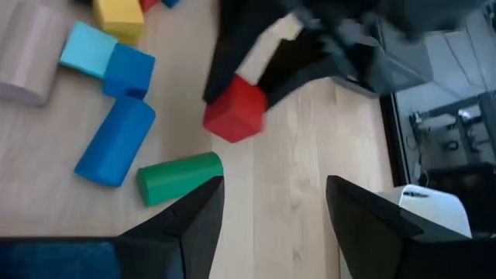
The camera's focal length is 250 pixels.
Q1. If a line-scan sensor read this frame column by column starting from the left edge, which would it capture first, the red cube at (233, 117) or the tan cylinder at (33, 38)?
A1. The tan cylinder

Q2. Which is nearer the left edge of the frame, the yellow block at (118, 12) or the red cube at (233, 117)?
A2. The yellow block

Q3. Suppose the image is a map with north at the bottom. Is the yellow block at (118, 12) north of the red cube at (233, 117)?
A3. No

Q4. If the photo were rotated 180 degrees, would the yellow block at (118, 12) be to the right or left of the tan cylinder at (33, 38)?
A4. Left

